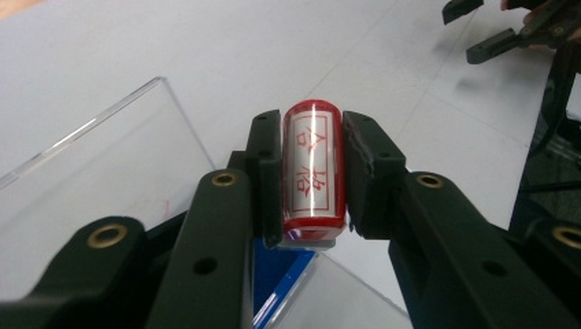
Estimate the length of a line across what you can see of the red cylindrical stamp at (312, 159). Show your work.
Physical size: about 5.1 cm
Edges: (311, 100), (315, 240)
Size in pixels = sqrt((315 - 311)^2 + (240 - 100)^2) = 140 px
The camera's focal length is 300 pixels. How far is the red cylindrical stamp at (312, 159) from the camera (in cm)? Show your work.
Depth = focal length * physical size / size in pixels = 300 * 5.1 / 140 = 10.9 cm
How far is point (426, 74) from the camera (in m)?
0.319
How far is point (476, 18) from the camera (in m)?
0.392
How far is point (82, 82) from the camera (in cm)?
26.6
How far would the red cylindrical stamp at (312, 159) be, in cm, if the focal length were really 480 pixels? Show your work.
Depth = focal length * physical size / size in pixels = 480 * 5.1 / 140 = 17.5 cm
